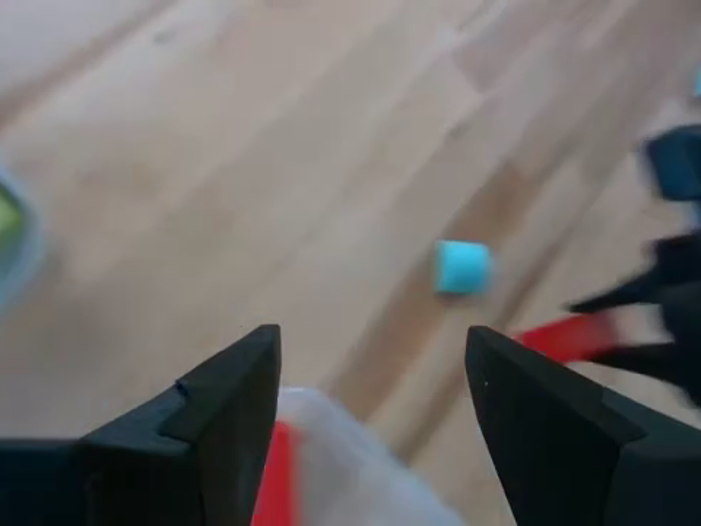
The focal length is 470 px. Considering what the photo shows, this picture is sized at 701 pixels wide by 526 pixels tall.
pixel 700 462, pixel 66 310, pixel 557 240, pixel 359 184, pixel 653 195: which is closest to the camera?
pixel 700 462

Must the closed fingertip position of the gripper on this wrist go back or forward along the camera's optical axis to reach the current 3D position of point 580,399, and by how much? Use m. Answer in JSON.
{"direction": "back", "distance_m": 0.037}

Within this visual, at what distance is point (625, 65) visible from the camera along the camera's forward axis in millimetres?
427

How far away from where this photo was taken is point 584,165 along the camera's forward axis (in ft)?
1.295

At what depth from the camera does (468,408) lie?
1.072 feet

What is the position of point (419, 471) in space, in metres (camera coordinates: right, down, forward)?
(0.045, 0.136, 0.307)

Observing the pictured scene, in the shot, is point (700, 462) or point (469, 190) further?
point (469, 190)

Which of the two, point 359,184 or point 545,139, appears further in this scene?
point 545,139

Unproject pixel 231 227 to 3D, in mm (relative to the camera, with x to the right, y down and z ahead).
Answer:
(-71, -21, 279)

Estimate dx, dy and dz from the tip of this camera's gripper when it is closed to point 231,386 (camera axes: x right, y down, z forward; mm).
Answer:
(-26, -1, -37)

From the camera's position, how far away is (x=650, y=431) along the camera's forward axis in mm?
63

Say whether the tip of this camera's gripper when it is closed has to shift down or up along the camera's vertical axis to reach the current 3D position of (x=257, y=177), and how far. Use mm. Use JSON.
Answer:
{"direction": "up", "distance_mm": 72}

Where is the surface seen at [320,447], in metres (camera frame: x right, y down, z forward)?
(-0.018, 0.112, 0.284)

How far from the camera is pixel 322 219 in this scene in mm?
302

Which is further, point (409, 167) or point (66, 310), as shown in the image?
point (409, 167)

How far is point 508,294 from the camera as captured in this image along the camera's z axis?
351mm

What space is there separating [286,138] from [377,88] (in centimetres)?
7.8

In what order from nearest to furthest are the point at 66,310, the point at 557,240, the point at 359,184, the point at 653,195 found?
the point at 66,310 < the point at 359,184 < the point at 557,240 < the point at 653,195

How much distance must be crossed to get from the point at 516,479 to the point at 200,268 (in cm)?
22.1

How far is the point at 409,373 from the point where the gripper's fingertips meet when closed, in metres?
0.212

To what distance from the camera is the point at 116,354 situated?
24.8cm

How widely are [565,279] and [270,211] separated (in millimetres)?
237

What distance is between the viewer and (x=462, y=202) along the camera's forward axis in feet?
1.129

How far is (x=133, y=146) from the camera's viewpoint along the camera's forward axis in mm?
263

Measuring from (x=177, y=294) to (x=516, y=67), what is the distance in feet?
1.015

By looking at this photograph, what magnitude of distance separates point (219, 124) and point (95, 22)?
0.087 metres

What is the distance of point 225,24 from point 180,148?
87 mm
